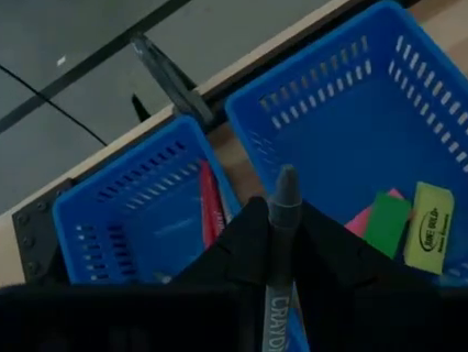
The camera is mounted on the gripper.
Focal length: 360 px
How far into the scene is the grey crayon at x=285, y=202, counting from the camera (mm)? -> That's 90mm.
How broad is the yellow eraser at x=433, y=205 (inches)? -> I'd put it at 0.8in.
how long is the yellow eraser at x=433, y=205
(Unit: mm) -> It comes to about 47mm.
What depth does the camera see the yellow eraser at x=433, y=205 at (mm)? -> 202mm or so.
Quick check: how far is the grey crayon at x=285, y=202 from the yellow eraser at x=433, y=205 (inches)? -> Roughly 5.8in in a straight line.
